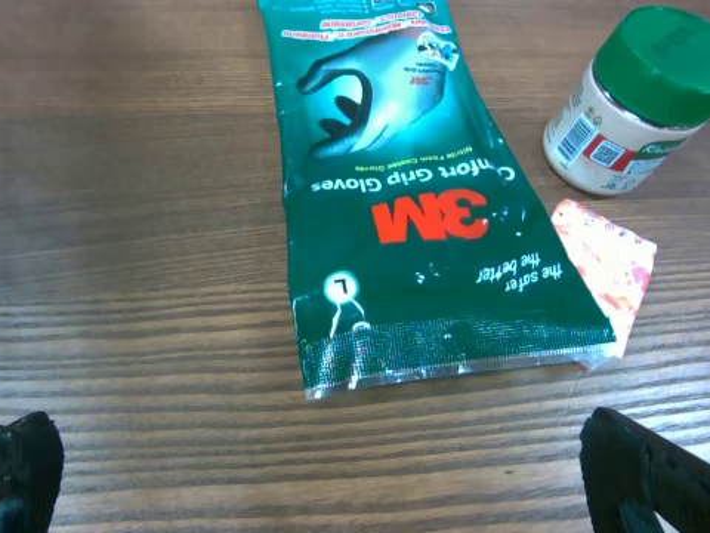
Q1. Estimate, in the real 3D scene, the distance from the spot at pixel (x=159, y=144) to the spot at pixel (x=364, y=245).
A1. 0.138m.

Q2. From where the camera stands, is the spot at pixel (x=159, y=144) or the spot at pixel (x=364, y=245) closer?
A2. The spot at pixel (x=364, y=245).

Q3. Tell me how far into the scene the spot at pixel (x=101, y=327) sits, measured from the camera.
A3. 0.215m.

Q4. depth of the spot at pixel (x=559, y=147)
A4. 0.296m.

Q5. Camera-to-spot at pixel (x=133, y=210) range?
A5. 0.247m.

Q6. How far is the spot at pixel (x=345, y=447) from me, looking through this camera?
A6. 0.208m.

